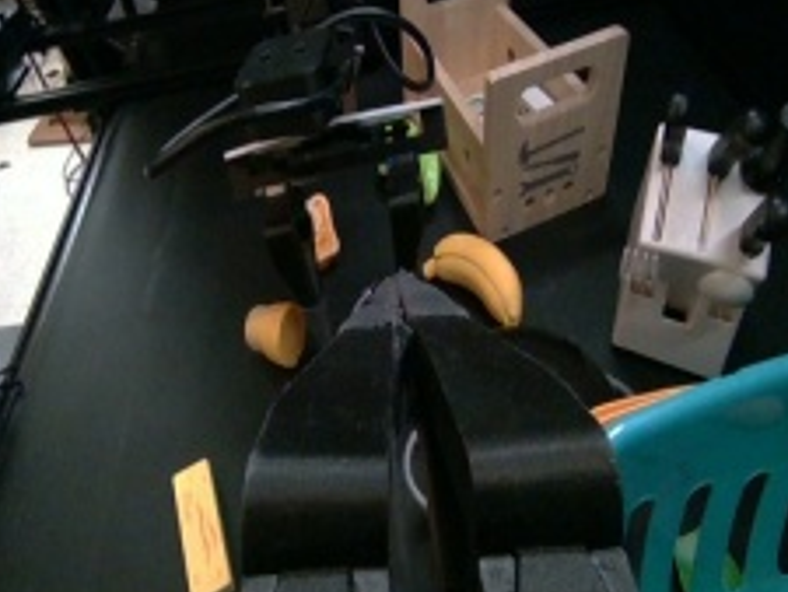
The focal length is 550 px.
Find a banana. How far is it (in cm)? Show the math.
Pixel: (471, 260)
Endpoints: (436, 246), (519, 297)
Apparent size = √((519 - 436)² + (297 - 246)²) = 97 px
Physical size ≈ 7.5 cm
Distance from the camera = focal length × physical size / apparent size = 550 × 7.5 / 97 = 42.5 cm
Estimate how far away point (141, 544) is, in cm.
36.6
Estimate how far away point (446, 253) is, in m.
0.451
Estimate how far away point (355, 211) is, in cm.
53.9
